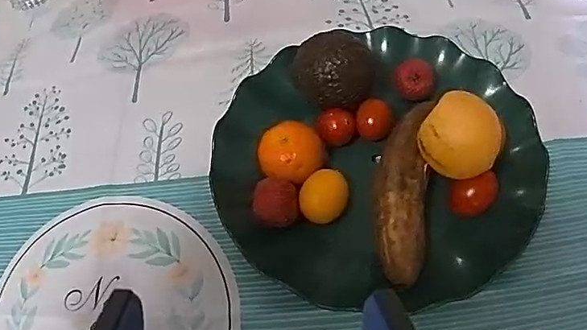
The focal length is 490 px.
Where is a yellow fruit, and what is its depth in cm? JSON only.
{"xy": [462, 135], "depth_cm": 27.1}
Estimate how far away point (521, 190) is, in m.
0.297
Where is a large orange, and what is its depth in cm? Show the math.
Position in the image: (292, 150)
Edge pixels: (260, 142), (324, 160)
Apparent size = √((324 − 260)² + (160 − 142)²) = 66 px
Physical size ≈ 4.6 cm
Depth = focal length × physical size / apparent size = 490 × 4.6 / 66 = 34.2 cm
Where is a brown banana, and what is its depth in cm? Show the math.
Position in the image: (400, 175)
Edge pixels: (373, 190), (424, 194)
Apparent size = √((424 − 373)² + (194 − 190)²) = 51 px
Physical size ≈ 3.2 cm
Depth = focal length × physical size / apparent size = 490 × 3.2 / 51 = 30.7 cm
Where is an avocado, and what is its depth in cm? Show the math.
Position in the image: (332, 69)
Edge pixels: (303, 42), (365, 98)
Apparent size = √((365 − 303)² + (98 − 42)²) = 84 px
Physical size ≈ 6.2 cm
Depth = focal length × physical size / apparent size = 490 × 6.2 / 84 = 36.2 cm
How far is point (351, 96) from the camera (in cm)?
34.6
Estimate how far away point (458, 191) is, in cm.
30.2
